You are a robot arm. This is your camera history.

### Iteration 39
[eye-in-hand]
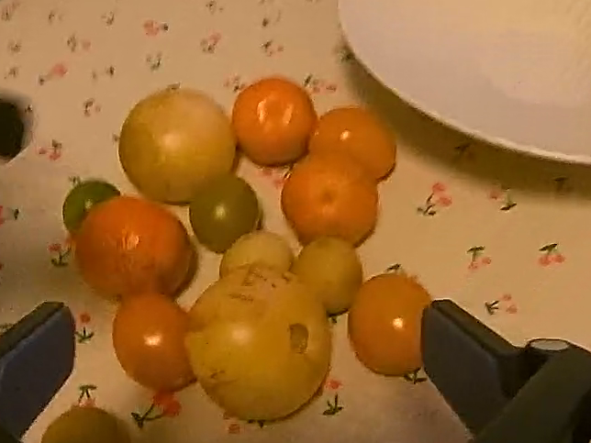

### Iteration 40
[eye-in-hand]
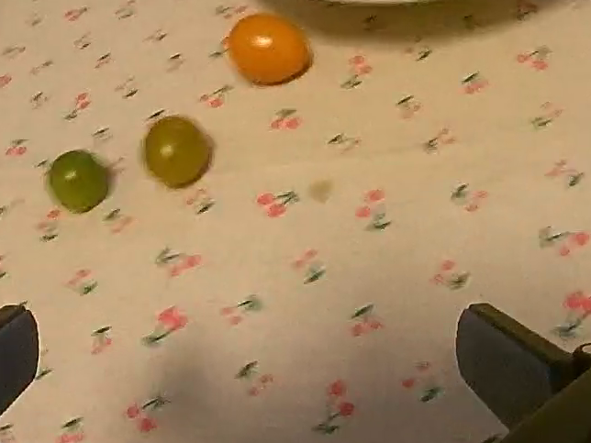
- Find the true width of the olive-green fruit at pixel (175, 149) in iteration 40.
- I'd estimate 3 cm.
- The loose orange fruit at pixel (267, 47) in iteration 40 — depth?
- Depth: 30 cm.
